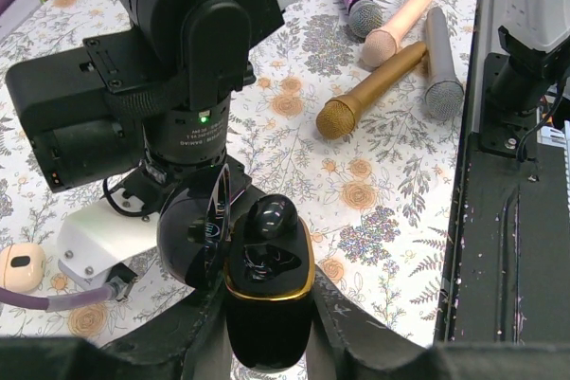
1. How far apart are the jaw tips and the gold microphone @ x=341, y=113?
39.0 centimetres
